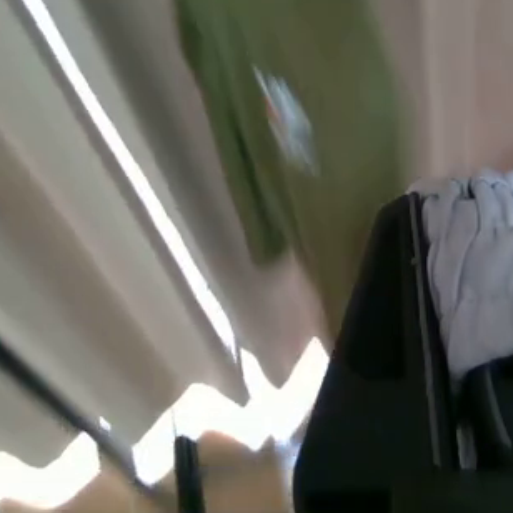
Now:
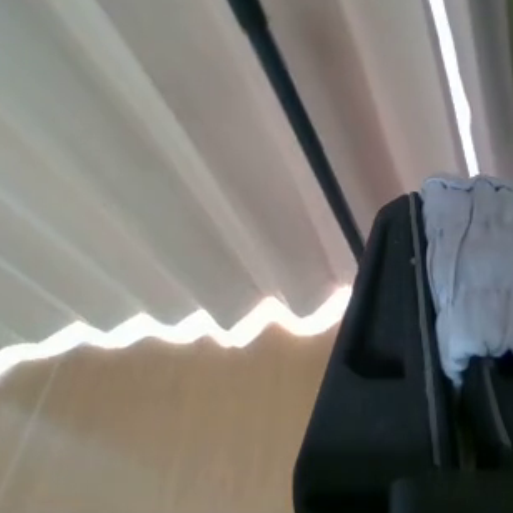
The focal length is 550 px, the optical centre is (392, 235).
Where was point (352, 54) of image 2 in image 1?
[37, 199]
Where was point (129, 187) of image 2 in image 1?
out of view
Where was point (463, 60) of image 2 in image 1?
[163, 199]
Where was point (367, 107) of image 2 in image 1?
[69, 248]
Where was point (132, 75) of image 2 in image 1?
out of view
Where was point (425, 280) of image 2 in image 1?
on the gripper
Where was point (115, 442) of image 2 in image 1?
out of view
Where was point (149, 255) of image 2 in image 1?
out of view
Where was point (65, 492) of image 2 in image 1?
out of view
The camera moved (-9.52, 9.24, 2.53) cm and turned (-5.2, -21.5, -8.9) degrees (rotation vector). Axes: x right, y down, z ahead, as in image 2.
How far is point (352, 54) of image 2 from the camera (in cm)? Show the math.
In image 1: (37, 199)
Lens distortion: small
Without the rotation = (37, 199) rotated by (5.2, 21.5, 8.9) degrees = (290, 124)
Parallax in y = 124 - 54 = 70 px
Pixels from centre = 124 - 235 = -111 px
Depth = (focal length · move down - pixels from centre · move ahead) / parallax = (550 · 9.24 - (-111) · 2.53) / 70 = (5082 - (-280.83)) / 70 = 5362.83 / 70 = 76.6 cm
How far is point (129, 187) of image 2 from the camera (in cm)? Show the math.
In image 1: out of view, so can't triangulate
Depth by eye ≈ 92.4 cm
